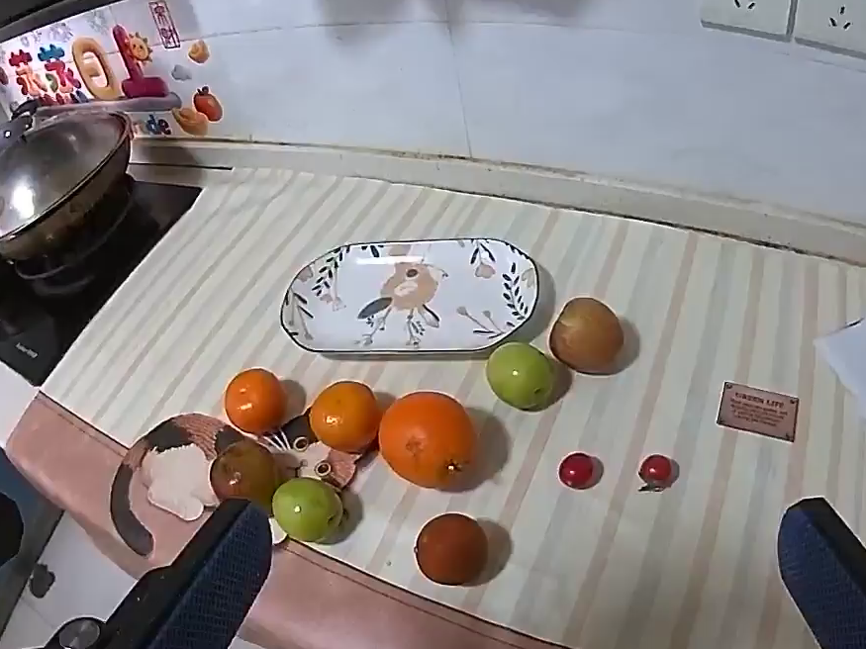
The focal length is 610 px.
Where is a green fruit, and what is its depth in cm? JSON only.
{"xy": [520, 372], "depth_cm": 52.4}
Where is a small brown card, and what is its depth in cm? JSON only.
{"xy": [762, 413], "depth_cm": 52.6}
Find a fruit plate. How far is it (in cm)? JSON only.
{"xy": [377, 296], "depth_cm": 65.1}
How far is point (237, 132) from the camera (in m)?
0.838
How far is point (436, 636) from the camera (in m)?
0.420
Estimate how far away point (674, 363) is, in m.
0.571
